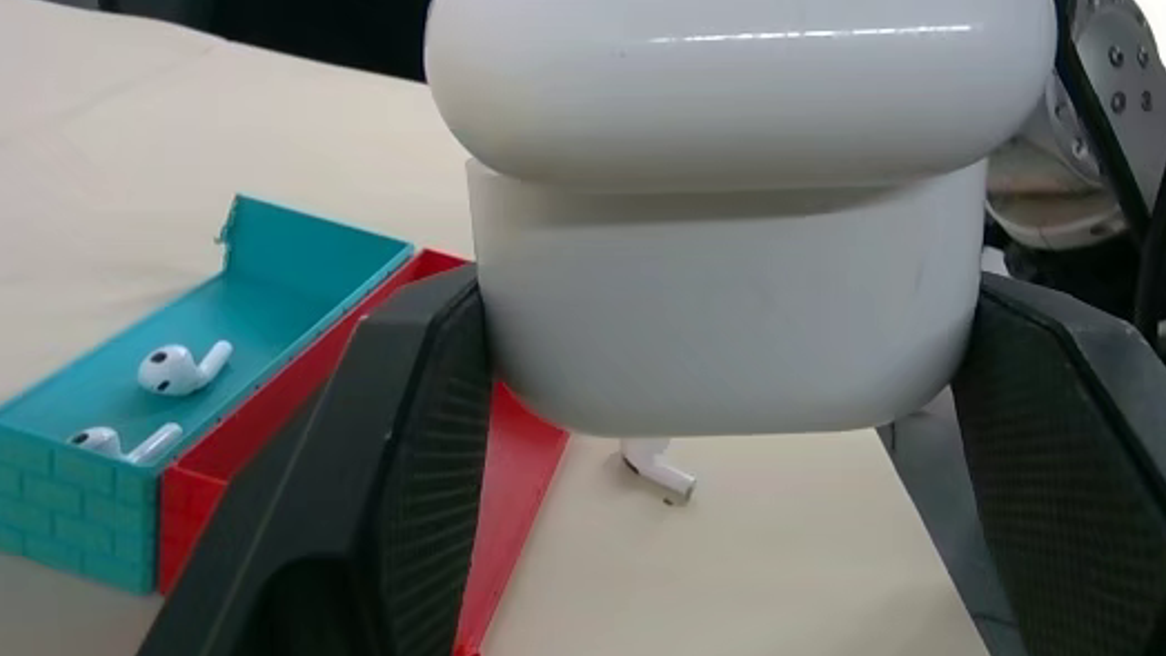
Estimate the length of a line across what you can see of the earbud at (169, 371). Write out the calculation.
Actual size: about 2.7 cm
Endpoints: (138, 374), (226, 366)
Apparent size = sqrt((226 - 138)^2 + (374 - 366)^2) = 88 px
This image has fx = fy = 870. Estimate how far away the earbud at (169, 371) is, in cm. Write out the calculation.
Distance = focal length * actual size / apparent size = 870 * 2.7 / 88 = 26.7 cm
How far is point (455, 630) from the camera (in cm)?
7.8
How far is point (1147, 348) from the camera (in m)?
0.074
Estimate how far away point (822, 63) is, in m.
0.071
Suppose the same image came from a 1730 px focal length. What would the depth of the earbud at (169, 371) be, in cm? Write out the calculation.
Distance = focal length * actual size / apparent size = 1730 * 2.7 / 88 = 53.1 cm
